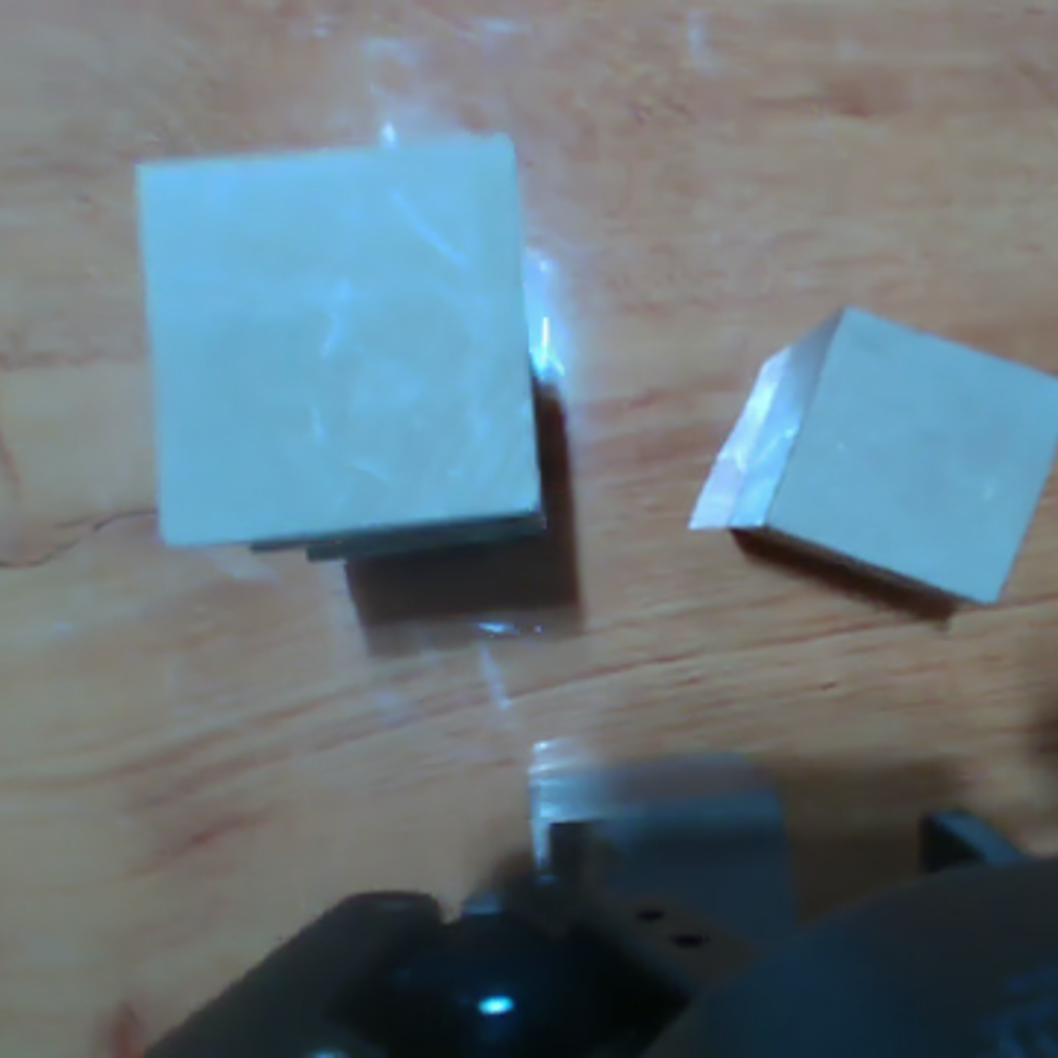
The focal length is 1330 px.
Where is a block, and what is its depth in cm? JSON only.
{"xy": [330, 254], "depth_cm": 20.1}
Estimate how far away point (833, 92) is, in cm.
38.1
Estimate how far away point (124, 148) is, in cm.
37.9
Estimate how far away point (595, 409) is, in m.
0.380
